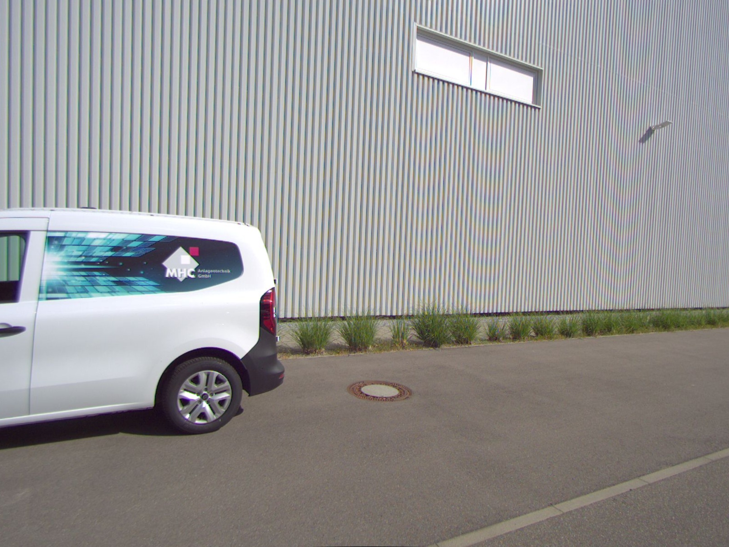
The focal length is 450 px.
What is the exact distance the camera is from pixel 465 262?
37.4ft

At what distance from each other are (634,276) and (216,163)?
44.9ft

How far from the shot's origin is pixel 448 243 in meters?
11.1

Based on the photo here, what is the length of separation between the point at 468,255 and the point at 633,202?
724 centimetres

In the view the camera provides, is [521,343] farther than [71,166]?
Yes

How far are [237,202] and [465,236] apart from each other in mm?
5727

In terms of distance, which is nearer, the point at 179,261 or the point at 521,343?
the point at 179,261

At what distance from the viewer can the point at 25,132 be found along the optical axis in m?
7.04

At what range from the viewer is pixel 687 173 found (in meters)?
16.2

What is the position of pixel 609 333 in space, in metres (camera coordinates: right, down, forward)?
(5.45, 1.29, 9.88)

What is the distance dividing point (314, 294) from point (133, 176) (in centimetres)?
391

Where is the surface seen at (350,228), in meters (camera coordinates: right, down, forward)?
(-0.30, -0.95, 9.77)

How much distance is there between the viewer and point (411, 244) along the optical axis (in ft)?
34.6

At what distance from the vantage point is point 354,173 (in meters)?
9.76

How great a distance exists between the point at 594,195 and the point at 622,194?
146 cm

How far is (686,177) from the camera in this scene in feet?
53.5

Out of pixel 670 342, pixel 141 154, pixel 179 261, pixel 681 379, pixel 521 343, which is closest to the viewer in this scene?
pixel 179 261

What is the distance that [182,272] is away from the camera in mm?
3770

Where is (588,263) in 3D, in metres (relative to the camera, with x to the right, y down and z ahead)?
(6.93, -0.29, 13.78)

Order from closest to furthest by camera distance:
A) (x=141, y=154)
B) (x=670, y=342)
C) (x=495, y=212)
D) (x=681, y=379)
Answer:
1. (x=681, y=379)
2. (x=141, y=154)
3. (x=670, y=342)
4. (x=495, y=212)

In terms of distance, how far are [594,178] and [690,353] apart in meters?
6.95

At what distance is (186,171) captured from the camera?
812cm

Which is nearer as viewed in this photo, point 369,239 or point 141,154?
point 141,154
